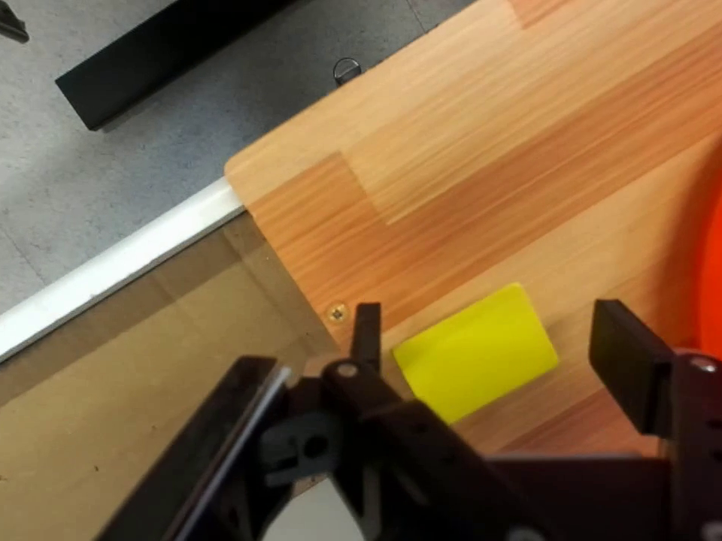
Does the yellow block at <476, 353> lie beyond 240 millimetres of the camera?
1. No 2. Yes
1
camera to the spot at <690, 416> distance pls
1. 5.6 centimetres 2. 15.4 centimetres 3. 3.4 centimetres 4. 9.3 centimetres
4
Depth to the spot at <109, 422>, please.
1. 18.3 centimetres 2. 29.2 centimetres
2
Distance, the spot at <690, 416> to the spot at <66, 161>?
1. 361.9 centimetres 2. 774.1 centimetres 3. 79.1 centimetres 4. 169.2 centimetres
3
